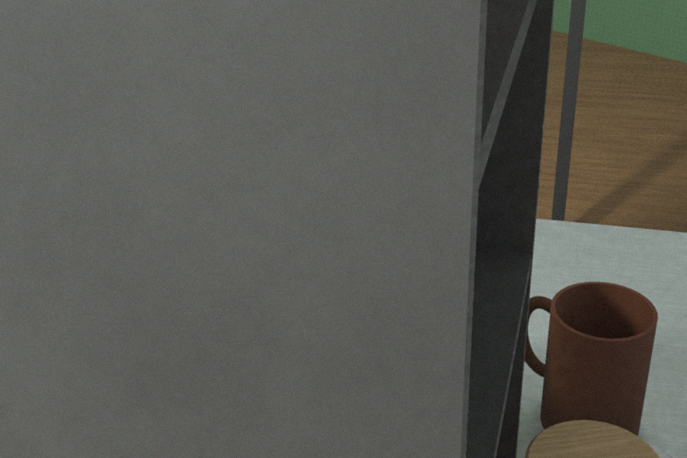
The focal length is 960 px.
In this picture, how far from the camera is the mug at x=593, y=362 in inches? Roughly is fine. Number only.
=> 27
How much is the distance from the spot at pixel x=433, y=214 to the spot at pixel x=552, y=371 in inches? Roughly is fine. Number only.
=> 20
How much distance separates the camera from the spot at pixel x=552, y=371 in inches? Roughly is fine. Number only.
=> 28
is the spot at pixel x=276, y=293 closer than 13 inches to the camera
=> Yes.
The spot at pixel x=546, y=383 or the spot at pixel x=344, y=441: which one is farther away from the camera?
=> spot at pixel x=546, y=383
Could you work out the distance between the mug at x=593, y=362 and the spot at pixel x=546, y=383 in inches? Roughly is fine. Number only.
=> 2
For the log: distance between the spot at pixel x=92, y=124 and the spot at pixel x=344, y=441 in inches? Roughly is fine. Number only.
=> 4
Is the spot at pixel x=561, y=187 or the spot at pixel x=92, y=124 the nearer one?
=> spot at pixel x=92, y=124
